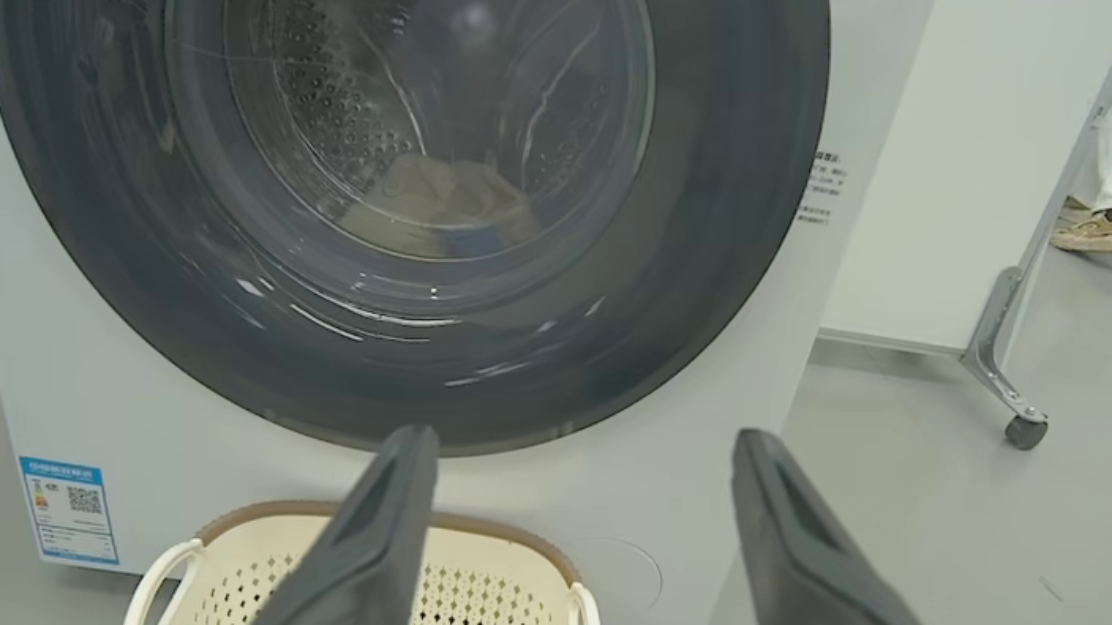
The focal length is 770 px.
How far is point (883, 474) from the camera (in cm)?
101.9
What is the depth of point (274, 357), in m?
0.49
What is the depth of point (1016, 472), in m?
1.09
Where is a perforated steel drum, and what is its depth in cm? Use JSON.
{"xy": [313, 73], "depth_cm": 48.8}
